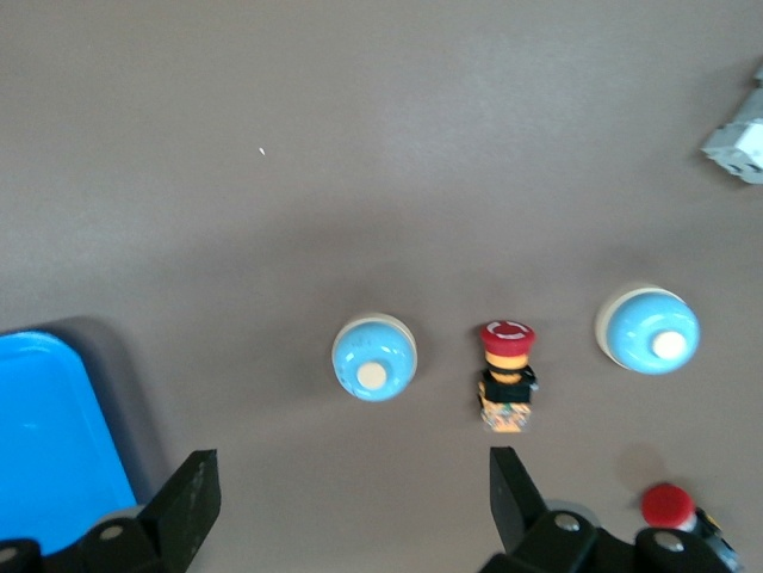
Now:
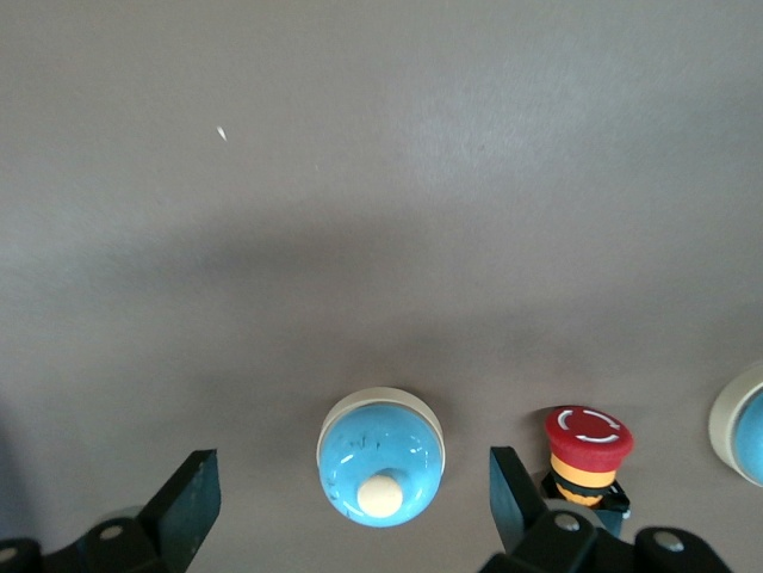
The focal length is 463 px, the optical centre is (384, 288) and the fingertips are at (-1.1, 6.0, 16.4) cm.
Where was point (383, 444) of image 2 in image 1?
[374, 344]
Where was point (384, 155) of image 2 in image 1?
[366, 160]
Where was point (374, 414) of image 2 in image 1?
[368, 327]
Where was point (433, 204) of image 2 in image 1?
[400, 191]
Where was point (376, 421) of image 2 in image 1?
[369, 331]
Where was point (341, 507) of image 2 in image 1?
[347, 387]
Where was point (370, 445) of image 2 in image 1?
[364, 345]
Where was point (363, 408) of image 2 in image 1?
[361, 325]
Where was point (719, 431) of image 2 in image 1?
[599, 332]
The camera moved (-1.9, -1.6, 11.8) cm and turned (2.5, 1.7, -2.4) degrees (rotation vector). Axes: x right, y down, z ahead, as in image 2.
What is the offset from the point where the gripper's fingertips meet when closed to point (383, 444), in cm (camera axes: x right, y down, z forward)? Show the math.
Same point in image 1: (374, 344)
Lens distortion: small
With the camera's turn undone = (374, 344) rotated by (-2.5, -1.7, 2.4) degrees = (357, 364)
Shift in y = 364 − 444 = -80 px
Pixels from centre = 364 − 288 = 76 px
Depth = (focal length × move down − pixels from centre × move ahead) ÷ shift = (463 × (-1.6) − 76 × 11.8) ÷ (-80) = (-740.8 − 896.8) ÷ (-80) = -1637.6 ÷ (-80) = 20.5 cm
Right of the camera = (x − centre x) × depth ÷ focal length = (383 − 384) × 20.5 ÷ 463 = 0.0 cm
Down from the camera = (y − centre y) × depth ÷ focal length = (444 − 288) × 20.5 ÷ 463 = 6.9 cm
Offset = (right, down, depth) − fingertips = (0.0, 6.9, 20.5) − (-1.1, 6.0, 16.4) = (1.1, 0.9, 4.1) cm
Between the fingers? no
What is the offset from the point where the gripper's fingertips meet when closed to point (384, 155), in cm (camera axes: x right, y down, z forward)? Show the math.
Same point in image 1: (366, 160)
Lens distortion: small
With the camera's turn undone = (366, 160) rotated by (-2.5, -1.7, 2.4) degrees = (357, 180)
Shift in x = 357 − 384 = -27 px
Pixels from centre = 357 − 384 = -27 px
Depth = (focal length × move right − pixels from centre × move ahead) ÷ shift = (463 × (-1.9) − (-27) × 11.8) ÷ (-27) = (-879.7 − (-318.6)) ÷ (-27) = -561.1 ÷ (-27) = 20.8 cm
Right of the camera = (x − centre x) × depth ÷ focal length = (384 − 384) × 20.8 ÷ 463 = 0.0 cm
Down from the camera = (y − centre y) × depth ÷ focal length = (155 − 288) × 20.8 ÷ 463 = -6.0 cm
Offset = (right, down, depth) − fingertips = (0.0, -6.0, 20.8) − (-1.1, 6.0, 16.4) = (1.1, -12.0, 4.4) cm
Between the fingers? no
